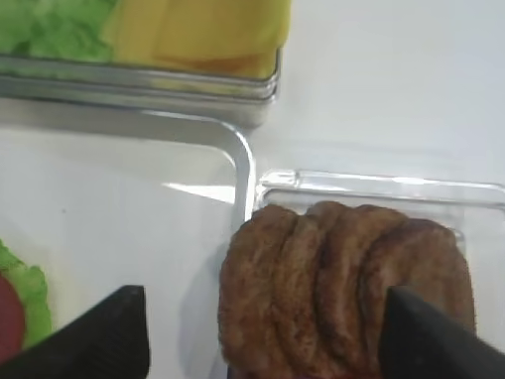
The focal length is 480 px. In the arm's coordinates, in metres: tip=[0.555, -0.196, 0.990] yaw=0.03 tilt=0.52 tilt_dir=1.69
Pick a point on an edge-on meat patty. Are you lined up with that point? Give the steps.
Edge-on meat patty: at (248, 339)
Going straight down, the gripper lands at: (275, 308)
Gap right in the image ~ -0.011 m
Gap up in the image ~ -0.014 m
Image right, in the arm's axes = (cos(yaw), sin(yaw)) = (cos(0.03), sin(0.03)) = (1.000, 0.030)
Image up, in the arm's axes = (-sin(yaw), cos(yaw)) = (-0.030, 1.000)
Move = gap right * image right + gap up * image up = -0.011 * (1.000, 0.030) + (-0.014) * (-0.030, 1.000) = (-0.011, -0.014) m
Target = tip + move = (0.555, -0.196) + (-0.011, -0.014) = (0.544, -0.210) m
Length of the move = sqrt((-0.011)**2 + (-0.014)**2) = 0.018 m
Lined up (within 0.02 m)? 0.018 < 0.02, so yes
